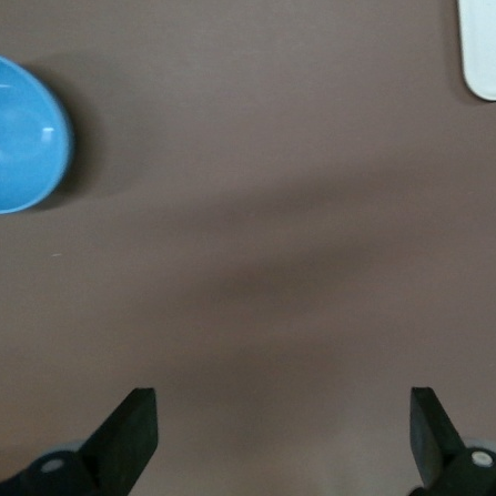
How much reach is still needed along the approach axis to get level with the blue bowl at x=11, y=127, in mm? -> 243 mm
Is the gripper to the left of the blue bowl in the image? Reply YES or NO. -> NO
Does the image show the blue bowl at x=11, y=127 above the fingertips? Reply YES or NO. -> YES
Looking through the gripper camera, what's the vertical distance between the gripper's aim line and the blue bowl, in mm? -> up: 141 mm
